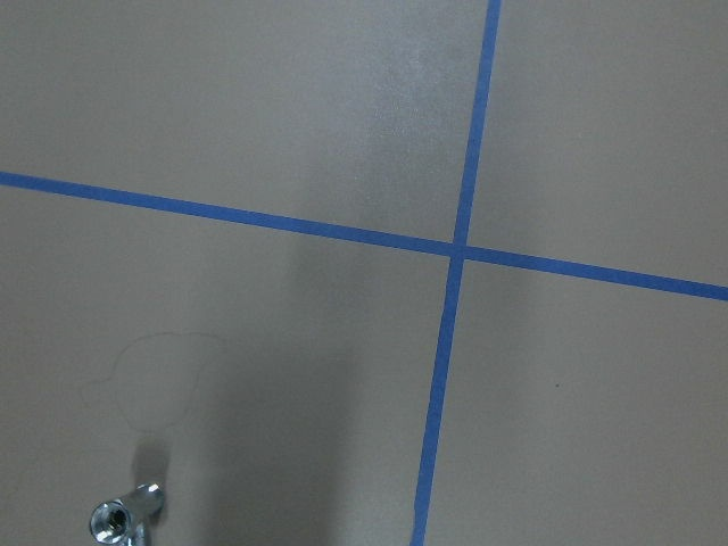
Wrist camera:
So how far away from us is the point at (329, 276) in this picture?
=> 38.3 centimeters
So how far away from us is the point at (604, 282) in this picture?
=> 38.0 centimeters
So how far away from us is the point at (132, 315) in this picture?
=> 38.1 centimeters
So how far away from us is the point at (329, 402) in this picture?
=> 36.9 centimeters
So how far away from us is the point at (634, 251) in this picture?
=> 38.3 centimeters
